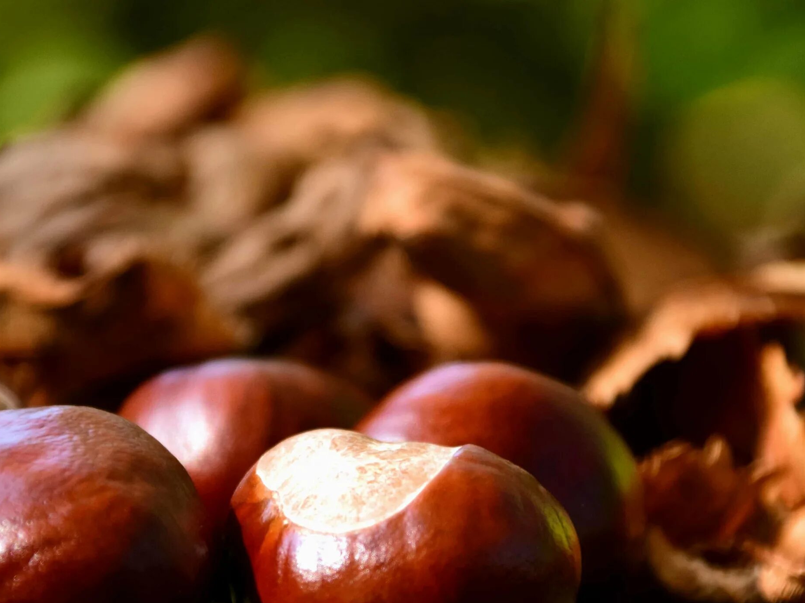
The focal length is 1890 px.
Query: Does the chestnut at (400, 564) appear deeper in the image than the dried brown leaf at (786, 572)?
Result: no
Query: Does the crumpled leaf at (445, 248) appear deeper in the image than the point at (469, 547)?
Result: yes
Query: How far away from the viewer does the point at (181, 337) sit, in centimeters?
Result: 25.0 cm
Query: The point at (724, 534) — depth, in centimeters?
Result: 21.4 cm
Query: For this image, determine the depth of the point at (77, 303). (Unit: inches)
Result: 9.6 in
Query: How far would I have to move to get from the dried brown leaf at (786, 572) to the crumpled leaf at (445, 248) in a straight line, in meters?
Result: 0.075 m
